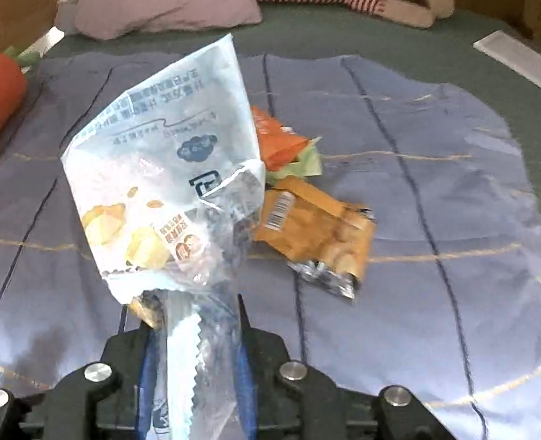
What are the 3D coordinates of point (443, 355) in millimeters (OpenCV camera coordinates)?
(171, 125, 283)

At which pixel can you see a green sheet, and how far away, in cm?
(455,40), 81.8 cm

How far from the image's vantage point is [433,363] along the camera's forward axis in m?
0.278

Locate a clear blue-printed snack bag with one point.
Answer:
(168,180)

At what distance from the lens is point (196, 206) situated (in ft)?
0.343

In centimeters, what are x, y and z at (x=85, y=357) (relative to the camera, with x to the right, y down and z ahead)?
(-16.3, 12.7, 26.3)

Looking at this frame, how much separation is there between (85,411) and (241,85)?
0.105 metres

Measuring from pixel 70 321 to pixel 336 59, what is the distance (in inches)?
25.42

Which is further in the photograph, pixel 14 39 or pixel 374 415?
pixel 14 39

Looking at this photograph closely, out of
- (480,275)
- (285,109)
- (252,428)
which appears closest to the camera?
(252,428)

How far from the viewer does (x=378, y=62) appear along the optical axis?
65.3cm

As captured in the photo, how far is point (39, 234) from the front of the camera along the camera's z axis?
0.347 m

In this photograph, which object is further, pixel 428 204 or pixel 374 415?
pixel 428 204

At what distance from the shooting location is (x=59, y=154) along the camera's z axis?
438 millimetres

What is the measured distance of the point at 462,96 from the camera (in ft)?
1.857

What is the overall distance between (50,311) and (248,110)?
11.96 inches

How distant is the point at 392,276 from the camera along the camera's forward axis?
33.7 centimetres

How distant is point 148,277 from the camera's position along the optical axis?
3.66 inches

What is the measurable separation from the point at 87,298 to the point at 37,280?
0.070 metres
